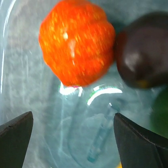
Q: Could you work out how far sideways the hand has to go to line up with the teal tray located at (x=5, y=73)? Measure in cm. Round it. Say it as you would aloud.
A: left twelve centimetres
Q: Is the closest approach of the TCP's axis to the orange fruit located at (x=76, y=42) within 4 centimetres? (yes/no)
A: no
